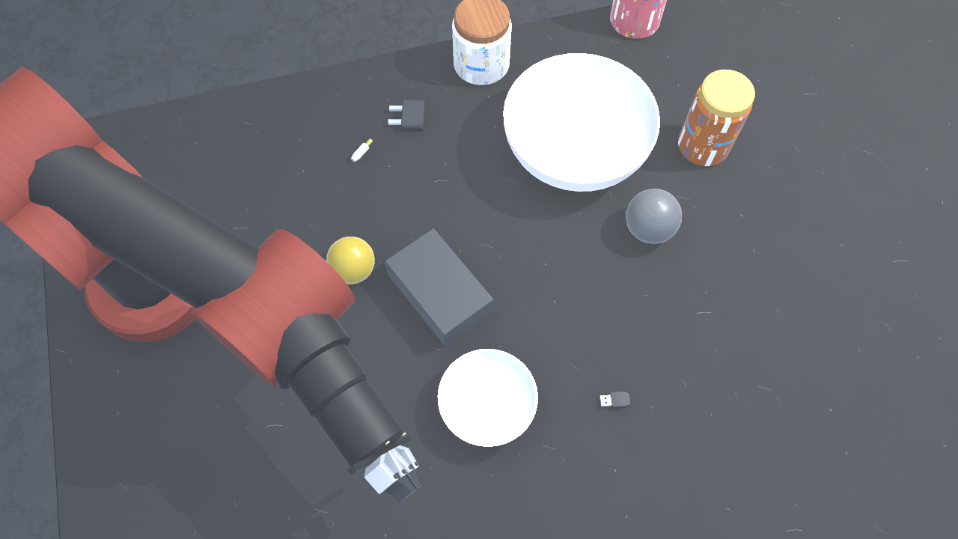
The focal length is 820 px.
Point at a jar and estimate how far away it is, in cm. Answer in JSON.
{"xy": [716, 117], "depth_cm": 96.4}
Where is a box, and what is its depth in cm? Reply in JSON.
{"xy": [439, 287], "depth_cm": 94.4}
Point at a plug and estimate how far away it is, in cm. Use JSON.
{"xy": [361, 150], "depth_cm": 105.6}
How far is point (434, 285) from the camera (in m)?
0.944
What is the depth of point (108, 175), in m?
0.760
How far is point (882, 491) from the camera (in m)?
0.889
